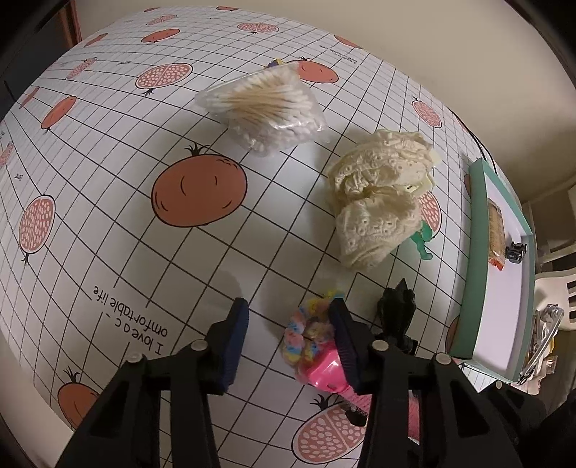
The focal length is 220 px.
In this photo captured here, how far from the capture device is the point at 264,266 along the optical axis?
14.3 centimetres

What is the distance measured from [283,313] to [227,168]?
0.365 feet

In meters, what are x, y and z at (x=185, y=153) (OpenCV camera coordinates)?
(-0.081, -0.075, 0.150)

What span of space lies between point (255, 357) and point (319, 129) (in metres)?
0.160

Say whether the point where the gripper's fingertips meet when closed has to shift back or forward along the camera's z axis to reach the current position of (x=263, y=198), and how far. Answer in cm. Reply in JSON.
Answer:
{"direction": "forward", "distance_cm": 2.4}

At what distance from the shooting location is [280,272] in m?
0.145

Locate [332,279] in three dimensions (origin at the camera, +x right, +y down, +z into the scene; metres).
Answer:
(0.031, 0.022, 0.151)

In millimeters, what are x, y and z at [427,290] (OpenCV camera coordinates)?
(128, 39, 169)

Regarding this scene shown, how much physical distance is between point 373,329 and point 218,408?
124mm

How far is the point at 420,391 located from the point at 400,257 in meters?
0.126

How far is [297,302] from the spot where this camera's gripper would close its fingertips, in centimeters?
1.4

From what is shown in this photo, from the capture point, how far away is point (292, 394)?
125 mm

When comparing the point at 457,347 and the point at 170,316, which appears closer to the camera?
the point at 170,316

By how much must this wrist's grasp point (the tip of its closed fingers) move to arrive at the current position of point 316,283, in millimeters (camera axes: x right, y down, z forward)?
(20, -10, 18)

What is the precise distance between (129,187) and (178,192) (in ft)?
0.148

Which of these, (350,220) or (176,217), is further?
(176,217)

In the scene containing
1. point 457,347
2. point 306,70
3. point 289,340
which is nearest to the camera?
point 289,340

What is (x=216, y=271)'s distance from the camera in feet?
0.445

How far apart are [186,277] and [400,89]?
1.293 ft

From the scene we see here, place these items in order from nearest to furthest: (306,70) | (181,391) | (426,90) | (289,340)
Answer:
(181,391), (289,340), (306,70), (426,90)

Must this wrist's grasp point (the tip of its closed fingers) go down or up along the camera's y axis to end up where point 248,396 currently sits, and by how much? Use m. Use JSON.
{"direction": "down", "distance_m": 0.062}

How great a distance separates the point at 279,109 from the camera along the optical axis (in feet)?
0.427

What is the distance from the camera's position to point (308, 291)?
0.477 ft

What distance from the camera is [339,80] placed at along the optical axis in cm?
22.0

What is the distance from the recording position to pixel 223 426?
4.28 inches

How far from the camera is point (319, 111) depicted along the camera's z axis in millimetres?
137

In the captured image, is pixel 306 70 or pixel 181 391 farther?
pixel 306 70
